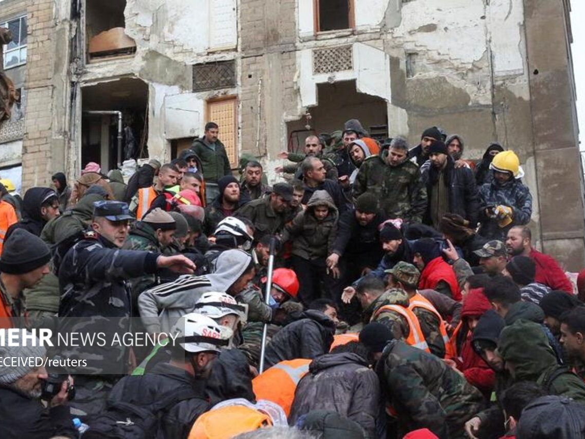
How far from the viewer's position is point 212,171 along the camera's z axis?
46.9ft

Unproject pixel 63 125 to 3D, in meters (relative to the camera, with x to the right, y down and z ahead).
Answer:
(-6.61, -2.69, 24.10)

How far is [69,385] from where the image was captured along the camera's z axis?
4.96 metres

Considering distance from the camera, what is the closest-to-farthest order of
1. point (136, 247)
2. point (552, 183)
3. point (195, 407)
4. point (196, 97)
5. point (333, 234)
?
point (195, 407)
point (136, 247)
point (333, 234)
point (552, 183)
point (196, 97)

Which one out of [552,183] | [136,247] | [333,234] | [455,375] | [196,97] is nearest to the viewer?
[455,375]

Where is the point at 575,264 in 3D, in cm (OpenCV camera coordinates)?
(622, 98, 1850)

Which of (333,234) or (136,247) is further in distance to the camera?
(333,234)

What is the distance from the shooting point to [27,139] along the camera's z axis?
24280 mm

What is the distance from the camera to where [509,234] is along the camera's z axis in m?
9.66

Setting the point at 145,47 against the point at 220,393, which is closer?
the point at 220,393

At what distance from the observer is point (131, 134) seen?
25.3 meters

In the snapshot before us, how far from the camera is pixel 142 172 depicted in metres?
13.4

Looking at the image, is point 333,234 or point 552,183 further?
point 552,183

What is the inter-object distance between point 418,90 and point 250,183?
10258 mm

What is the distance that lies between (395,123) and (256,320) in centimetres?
1505

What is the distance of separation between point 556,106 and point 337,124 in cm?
591

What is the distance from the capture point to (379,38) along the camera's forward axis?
72.4ft

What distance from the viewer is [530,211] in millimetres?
11676

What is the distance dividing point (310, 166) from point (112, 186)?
12.7ft

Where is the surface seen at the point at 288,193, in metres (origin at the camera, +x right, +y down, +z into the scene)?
(-0.05, -0.32, 10.63)

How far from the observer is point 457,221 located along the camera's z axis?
10.2 meters

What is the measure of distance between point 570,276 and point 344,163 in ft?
12.6

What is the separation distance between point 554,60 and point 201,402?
57.9 feet
